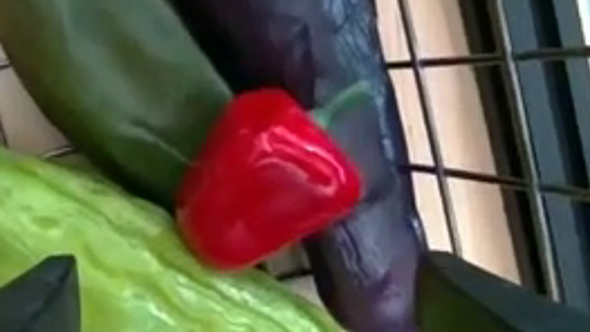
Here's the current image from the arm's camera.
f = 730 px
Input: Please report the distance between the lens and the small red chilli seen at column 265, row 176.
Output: about 140 mm
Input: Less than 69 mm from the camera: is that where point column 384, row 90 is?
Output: nope
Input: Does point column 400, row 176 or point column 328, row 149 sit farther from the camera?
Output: point column 400, row 176
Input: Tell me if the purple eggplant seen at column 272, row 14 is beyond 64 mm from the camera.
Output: yep
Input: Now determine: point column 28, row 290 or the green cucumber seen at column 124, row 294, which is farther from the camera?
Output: the green cucumber seen at column 124, row 294
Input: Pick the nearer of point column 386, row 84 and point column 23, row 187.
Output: point column 23, row 187
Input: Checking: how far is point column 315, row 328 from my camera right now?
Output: about 162 mm
